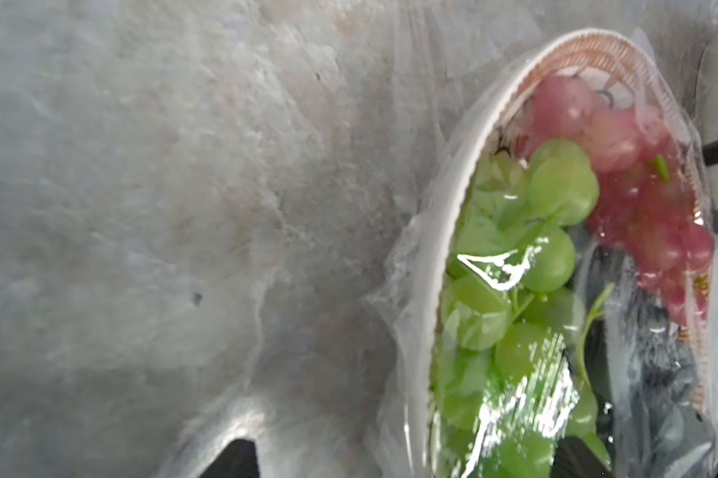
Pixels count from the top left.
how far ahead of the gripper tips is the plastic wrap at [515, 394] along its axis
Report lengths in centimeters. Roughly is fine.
2
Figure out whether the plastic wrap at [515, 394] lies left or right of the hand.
right
